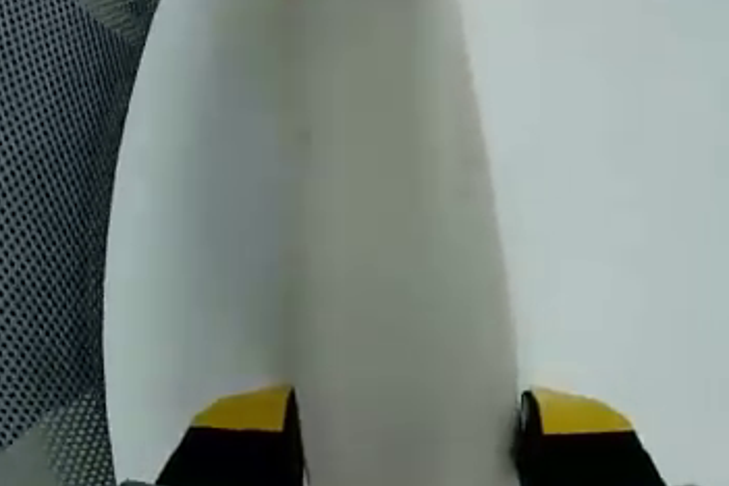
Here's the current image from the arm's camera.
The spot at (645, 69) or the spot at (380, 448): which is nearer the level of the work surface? the spot at (645, 69)
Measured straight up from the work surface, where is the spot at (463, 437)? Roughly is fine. approx. 0.03 metres
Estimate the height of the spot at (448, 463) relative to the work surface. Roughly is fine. approx. 0.03 metres
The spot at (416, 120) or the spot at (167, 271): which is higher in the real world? the spot at (416, 120)
